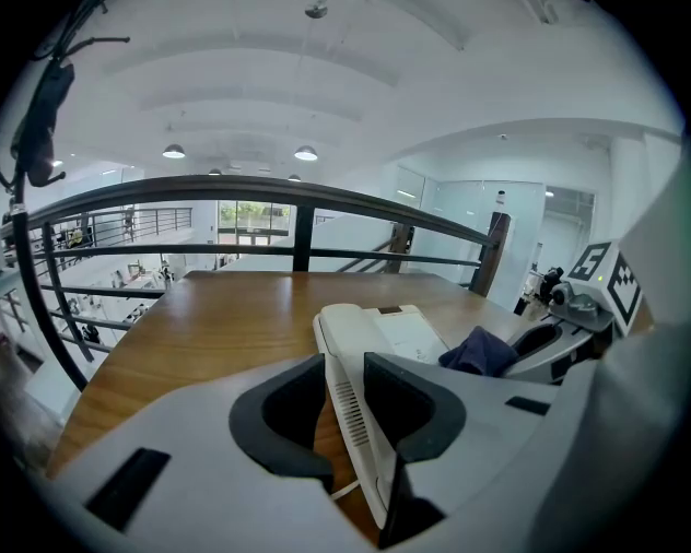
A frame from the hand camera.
Query: the depth at the surface at (195, 275)?
Result: Looks like 39.0 cm.
Query: the depth at the dark metal railing at (302, 206)?
Result: Looks like 51.2 cm.
Query: the depth at the surface at (270, 295)?
Result: Looks like 37.5 cm.
Query: the depth at the surface at (265, 197)?
Result: Looks like 45.0 cm.
Query: the depth at the wooden table at (214, 326)?
Result: Looks like 24.2 cm.
